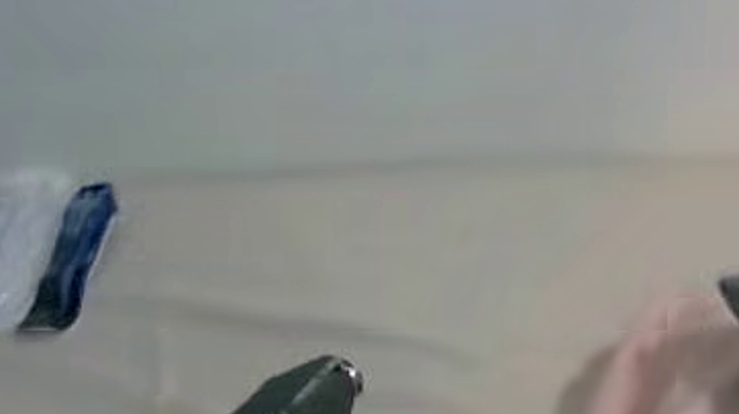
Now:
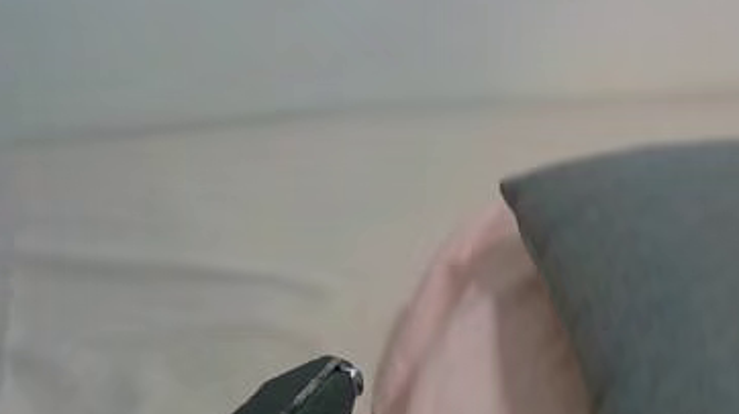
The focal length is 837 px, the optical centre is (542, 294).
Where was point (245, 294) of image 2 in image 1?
[397, 358]
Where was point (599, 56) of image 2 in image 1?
[725, 130]
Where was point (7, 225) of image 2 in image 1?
[146, 267]
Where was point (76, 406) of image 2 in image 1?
out of view
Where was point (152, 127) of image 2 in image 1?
[281, 174]
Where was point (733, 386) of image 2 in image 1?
out of view
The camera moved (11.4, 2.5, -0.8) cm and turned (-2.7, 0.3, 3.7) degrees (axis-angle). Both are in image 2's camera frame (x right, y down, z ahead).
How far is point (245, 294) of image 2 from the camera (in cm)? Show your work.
Match in image 1: (397, 358)
Lens distortion: small
Without the rotation = (397, 358) rotated by (2.7, -0.3, -3.7) degrees = (396, 328)
Shift in x = 396 − 245 = 151 px
Pixels from centre = 396 − 542 = -146 px
Depth = (focal length × move right − pixels from centre × move ahead) ÷ shift = (837 × 11.4 − (-146) × (-0.8)) ÷ 151 = (9541.8 − 116.8) ÷ 151 = 9425 ÷ 151 = 62.4 cm
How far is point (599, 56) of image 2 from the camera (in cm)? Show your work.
Match in image 1: (725, 130)
Lens distortion: small
Without the rotation = (725, 130) rotated by (2.7, -0.3, -3.7) degrees = (710, 77)
Shift in x = 710 − 599 = 111 px
Pixels from centre = 710 − 542 = 168 px
Depth = (focal length × move right − pixels from centre × move ahead) ÷ shift = (837 × 11.4 − 168 × (-0.8)) ÷ 111 = (9541.8 − (-134.4)) ÷ 111 = 9676.2 ÷ 111 = 87.2 cm
